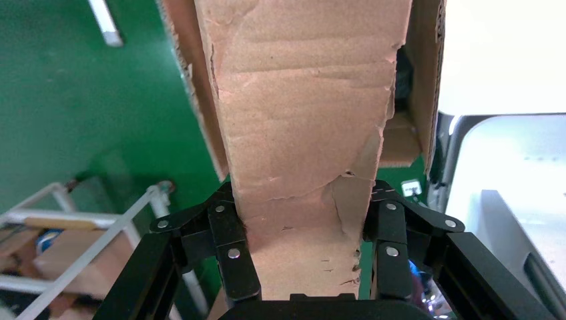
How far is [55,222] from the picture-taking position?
4.209 feet

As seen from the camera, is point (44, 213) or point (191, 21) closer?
point (191, 21)

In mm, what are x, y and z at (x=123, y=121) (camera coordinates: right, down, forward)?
(-767, -204, 1383)

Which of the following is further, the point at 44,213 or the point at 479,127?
the point at 44,213

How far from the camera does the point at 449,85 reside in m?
0.47

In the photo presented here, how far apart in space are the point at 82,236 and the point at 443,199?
56.27 inches

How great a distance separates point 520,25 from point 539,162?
620mm

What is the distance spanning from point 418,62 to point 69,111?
1.63 meters

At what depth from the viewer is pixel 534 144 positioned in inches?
31.94

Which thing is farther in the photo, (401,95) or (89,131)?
(89,131)

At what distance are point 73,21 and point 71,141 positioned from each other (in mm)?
660

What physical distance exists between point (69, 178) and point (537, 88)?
2.08 m

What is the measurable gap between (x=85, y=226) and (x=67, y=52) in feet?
2.48

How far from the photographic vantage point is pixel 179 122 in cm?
131.4

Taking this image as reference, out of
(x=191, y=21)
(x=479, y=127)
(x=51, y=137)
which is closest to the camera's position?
(x=191, y=21)

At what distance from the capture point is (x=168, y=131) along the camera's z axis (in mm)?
1356

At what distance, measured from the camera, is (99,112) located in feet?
4.55

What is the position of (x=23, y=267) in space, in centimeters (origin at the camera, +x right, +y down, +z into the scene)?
(-108.7, 43.3, 120.1)

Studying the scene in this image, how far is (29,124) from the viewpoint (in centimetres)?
153.1

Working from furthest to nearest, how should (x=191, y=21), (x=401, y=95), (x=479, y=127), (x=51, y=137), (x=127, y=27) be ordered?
(x=51, y=137)
(x=127, y=27)
(x=479, y=127)
(x=401, y=95)
(x=191, y=21)

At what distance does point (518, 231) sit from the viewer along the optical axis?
758 millimetres

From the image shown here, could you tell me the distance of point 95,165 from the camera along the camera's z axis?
1.59m

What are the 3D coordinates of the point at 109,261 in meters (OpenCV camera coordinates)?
(-0.679, 0.383, 1.119)
